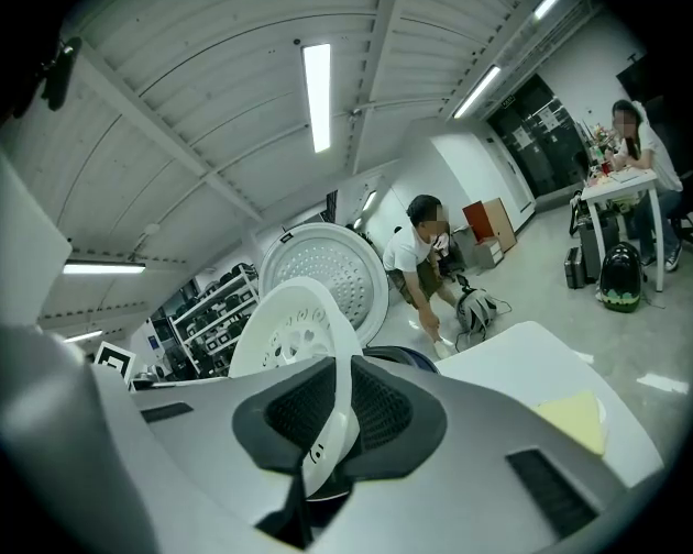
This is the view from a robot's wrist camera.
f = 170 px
> Could you estimate how far point column 475, row 243 is from the camera in metres? Return JSON.
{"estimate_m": 2.33}
> Which one is more in the foreground, point column 260, row 221 or point column 257, row 355? Return JSON.
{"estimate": "point column 257, row 355"}
> Measure the straight-line distance from point column 221, row 367 to point column 260, row 221. (in metres) Return JSON.
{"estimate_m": 2.84}
> Say whether point column 360, row 318 sits closer to the lens than point column 221, row 367 does. Return JSON.
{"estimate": true}
> How far is point column 393, row 141 from me, looking through this camera in metres? Return JSON.
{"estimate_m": 2.64}
> I'm wondering how far point column 257, row 355 is from point column 234, row 217. (in metres) Return JSON.
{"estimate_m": 3.18}
> Please verify whether the lens is less than 5 m from point column 234, row 217. Return JSON.
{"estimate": true}
> Work out how far point column 393, row 141 is from point column 360, row 318. (in metres) Return JSON.
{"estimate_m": 3.71}
